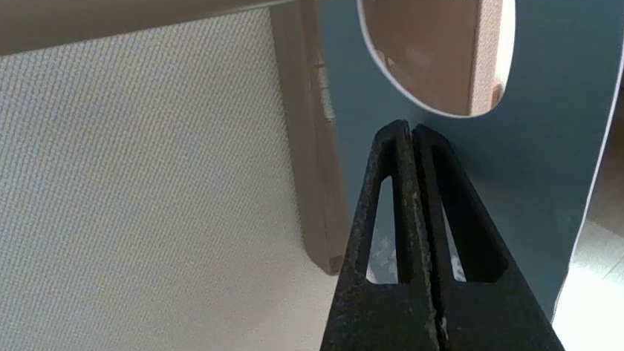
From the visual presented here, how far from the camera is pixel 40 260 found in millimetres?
180

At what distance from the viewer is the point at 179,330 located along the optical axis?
22.5 centimetres

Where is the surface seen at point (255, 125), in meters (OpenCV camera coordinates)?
(-0.020, -0.018, 0.183)

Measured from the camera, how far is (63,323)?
7.81 inches

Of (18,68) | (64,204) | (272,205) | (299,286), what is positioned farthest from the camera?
(299,286)

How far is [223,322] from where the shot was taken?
23.3 cm

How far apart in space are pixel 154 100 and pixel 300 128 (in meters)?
0.050

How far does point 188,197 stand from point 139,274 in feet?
0.127

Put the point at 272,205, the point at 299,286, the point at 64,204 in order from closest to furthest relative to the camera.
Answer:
the point at 64,204
the point at 272,205
the point at 299,286

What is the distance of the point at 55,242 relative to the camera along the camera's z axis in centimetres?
17.9

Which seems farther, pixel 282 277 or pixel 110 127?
pixel 282 277

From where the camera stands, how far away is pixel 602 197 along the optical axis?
56.38 inches

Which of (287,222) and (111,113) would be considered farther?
(287,222)

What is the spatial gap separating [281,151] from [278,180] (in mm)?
13

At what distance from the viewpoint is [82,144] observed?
6.41 inches

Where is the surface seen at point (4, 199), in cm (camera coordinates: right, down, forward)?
(-9.6, 0.8, 16.4)

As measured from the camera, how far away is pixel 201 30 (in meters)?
0.157

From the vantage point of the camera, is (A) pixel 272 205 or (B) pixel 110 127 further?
(A) pixel 272 205

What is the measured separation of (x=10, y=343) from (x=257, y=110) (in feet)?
0.414

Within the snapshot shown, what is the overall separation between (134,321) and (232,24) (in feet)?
0.428

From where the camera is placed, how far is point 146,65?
0.157 m

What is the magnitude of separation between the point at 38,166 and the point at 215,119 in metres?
0.056

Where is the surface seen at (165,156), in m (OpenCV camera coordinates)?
(-0.050, -0.007, 0.176)
